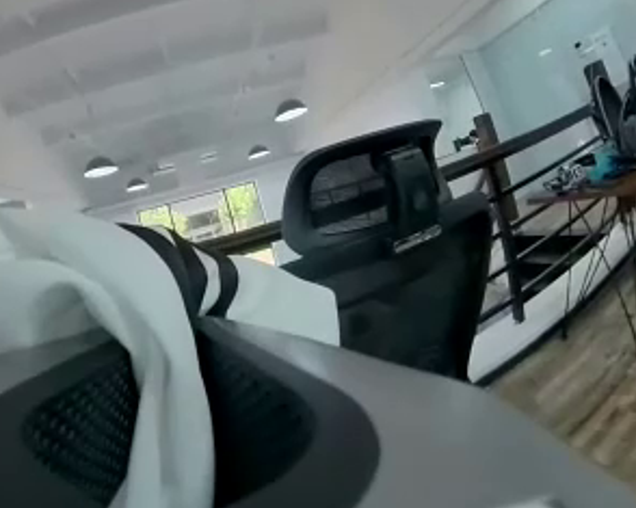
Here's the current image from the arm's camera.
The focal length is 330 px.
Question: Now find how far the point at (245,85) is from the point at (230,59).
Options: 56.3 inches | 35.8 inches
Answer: 35.8 inches

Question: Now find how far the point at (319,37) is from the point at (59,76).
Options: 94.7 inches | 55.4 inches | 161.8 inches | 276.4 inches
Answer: 161.8 inches

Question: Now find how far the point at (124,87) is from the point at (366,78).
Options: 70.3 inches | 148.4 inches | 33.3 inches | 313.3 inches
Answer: 148.4 inches

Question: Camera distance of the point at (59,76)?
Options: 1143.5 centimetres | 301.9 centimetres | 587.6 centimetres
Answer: 301.9 centimetres

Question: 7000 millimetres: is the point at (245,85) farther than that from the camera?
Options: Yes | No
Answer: No

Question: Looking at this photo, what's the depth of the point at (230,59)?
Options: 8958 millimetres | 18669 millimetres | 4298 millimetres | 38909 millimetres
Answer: 4298 millimetres

